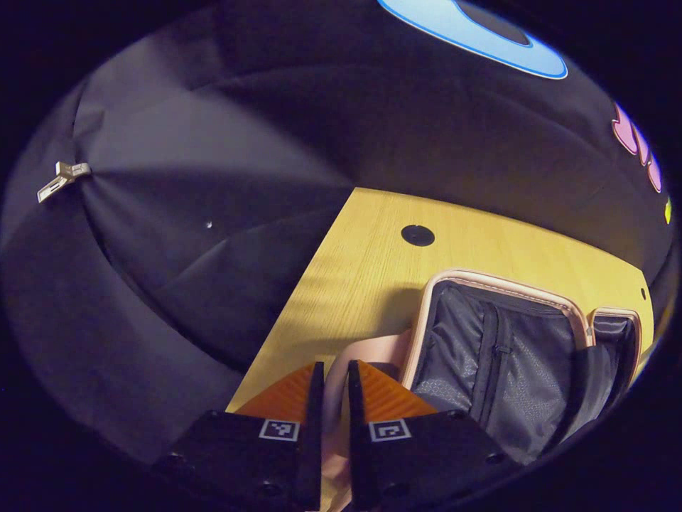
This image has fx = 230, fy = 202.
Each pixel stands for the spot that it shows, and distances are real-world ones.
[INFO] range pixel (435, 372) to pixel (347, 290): 0.162 metres.
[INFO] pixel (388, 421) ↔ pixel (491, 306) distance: 0.169 metres.
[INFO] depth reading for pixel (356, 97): 0.264 metres.
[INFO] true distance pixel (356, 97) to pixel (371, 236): 0.256 metres.
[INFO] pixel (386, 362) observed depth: 0.158 metres.
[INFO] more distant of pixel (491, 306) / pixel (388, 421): Pixel (491, 306).
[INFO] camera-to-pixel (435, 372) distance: 0.142 metres.
